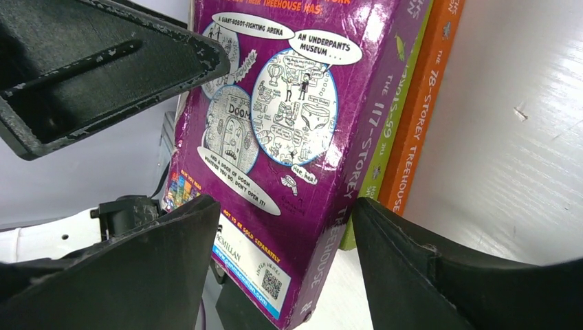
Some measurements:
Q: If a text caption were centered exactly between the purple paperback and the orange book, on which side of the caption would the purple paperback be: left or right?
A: Left.
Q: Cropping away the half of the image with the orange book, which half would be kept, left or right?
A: Left.
